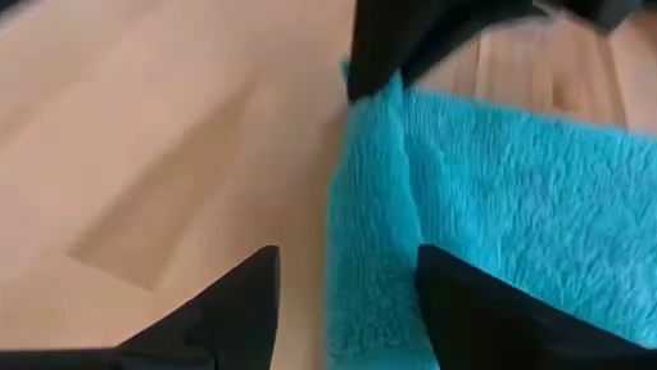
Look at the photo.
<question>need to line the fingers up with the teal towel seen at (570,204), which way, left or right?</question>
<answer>Right</answer>
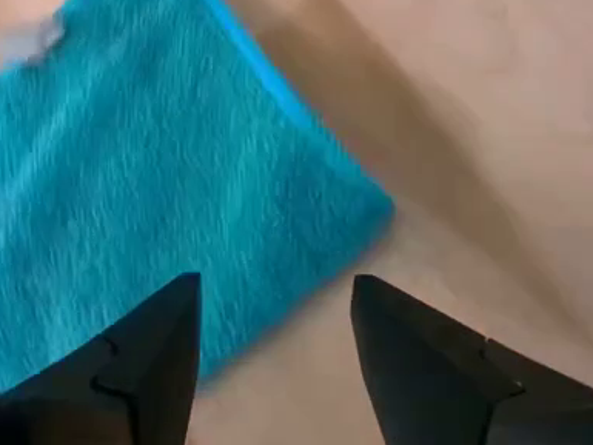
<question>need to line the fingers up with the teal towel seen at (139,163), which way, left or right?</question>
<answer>Left</answer>
